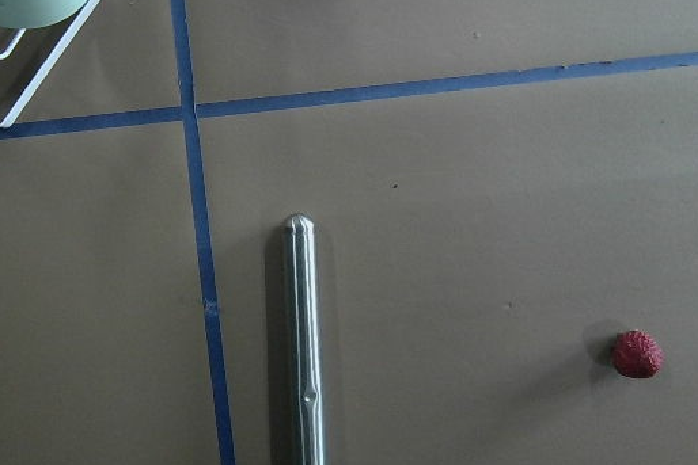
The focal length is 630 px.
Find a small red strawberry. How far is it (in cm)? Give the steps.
Position in the image: (637, 355)
Endpoints: (637, 331), (637, 377)
Apparent size = 377 - 331 = 46 px
True size: about 3.0 cm
Depth = focal length * true size / apparent size = 630 * 3.0 / 46 = 41.1 cm
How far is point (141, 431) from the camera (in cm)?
42.2
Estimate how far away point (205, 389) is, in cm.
42.5
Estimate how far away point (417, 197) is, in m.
0.438
